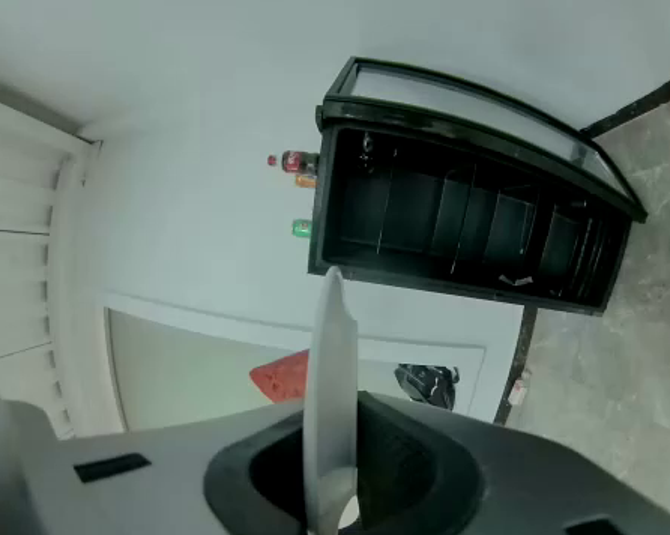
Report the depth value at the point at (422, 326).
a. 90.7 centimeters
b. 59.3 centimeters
a.
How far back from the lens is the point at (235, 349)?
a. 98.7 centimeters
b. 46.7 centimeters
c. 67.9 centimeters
a.
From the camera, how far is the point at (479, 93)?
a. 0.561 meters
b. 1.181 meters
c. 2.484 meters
a.
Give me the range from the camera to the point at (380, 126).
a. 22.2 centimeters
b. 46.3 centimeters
b.
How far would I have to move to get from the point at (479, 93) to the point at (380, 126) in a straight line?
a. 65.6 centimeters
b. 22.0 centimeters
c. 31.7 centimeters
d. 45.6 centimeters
d.
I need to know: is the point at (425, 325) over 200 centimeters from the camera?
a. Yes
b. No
b.
